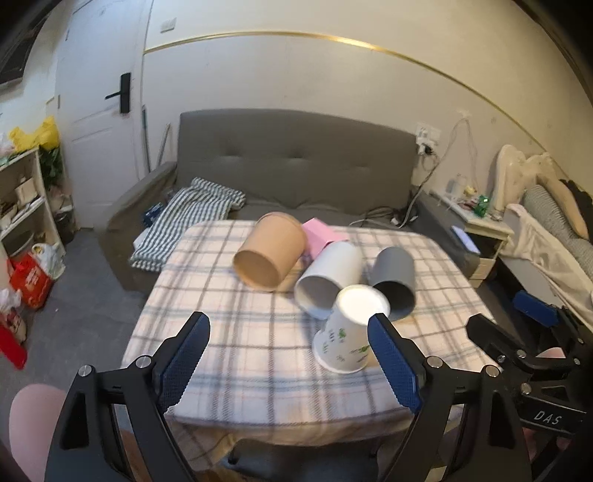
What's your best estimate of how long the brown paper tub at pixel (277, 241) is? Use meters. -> 0.118 m or so.
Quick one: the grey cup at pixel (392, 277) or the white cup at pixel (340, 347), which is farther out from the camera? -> Farther: the grey cup
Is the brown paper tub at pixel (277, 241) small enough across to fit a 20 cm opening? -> yes
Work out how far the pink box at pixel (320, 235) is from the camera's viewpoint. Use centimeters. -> Estimated at 35.4 cm.
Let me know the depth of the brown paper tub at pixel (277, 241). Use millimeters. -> 298 mm, roughly.
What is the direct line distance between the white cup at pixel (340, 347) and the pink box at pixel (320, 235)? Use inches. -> About 7.5 in.
